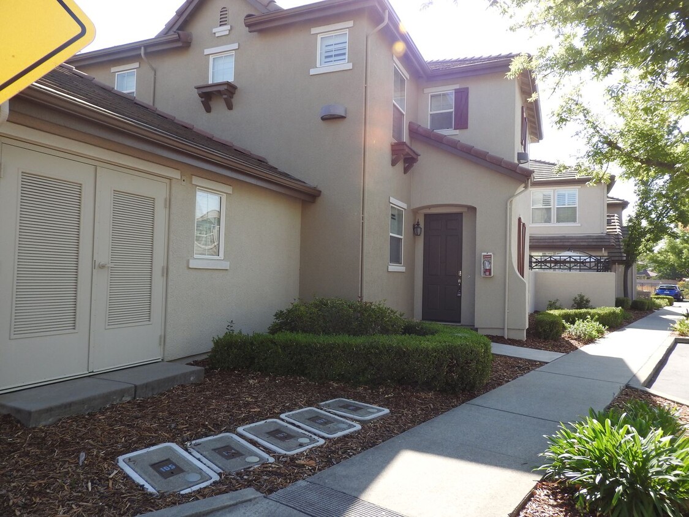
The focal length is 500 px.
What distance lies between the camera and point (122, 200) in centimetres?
643

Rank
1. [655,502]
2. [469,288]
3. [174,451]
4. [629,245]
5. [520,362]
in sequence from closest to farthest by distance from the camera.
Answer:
[655,502] < [174,451] < [520,362] < [469,288] < [629,245]

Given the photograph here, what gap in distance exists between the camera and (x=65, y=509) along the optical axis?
3.20 metres

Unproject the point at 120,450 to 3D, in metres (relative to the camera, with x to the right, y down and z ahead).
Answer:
(-1.87, 1.61, 4.15)

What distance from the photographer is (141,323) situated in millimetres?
6695

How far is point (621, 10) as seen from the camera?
5.81 m

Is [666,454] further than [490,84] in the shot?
No

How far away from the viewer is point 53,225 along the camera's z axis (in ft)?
18.3

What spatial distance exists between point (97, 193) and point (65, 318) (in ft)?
5.01

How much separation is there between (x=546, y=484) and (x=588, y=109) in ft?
46.9

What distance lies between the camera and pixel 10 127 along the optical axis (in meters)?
5.02

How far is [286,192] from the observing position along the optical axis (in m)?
9.41

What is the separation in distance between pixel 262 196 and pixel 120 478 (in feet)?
20.1

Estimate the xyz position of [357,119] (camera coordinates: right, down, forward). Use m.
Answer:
(0.26, -2.79, 9.95)

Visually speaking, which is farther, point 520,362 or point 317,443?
point 520,362

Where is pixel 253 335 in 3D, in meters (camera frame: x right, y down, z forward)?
(-1.34, 1.14, 7.35)

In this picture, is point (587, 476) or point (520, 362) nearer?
point (587, 476)

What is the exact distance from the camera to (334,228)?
10.1 metres

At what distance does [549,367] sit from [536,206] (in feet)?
56.5

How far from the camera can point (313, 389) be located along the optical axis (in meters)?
6.44

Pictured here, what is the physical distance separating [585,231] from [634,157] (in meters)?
10.9

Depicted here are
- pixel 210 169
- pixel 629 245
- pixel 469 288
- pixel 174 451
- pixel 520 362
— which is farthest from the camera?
pixel 629 245

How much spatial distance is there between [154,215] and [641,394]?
23.9 ft
